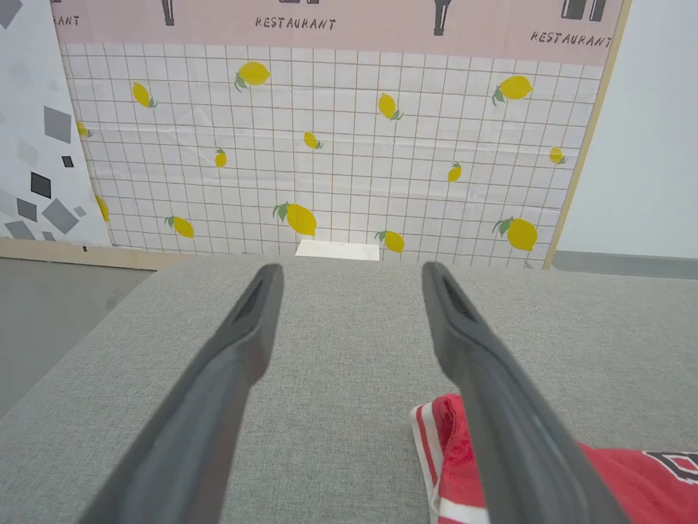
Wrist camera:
> Farther one, the garment at (638, 473) or the lemon-patterned partition at (324, 145)?
the lemon-patterned partition
> Farther one, the spot at (691, 281) or the spot at (206, 73)?
the spot at (206, 73)
> Farther one, the spot at (560, 391) or the spot at (262, 130)?
the spot at (262, 130)
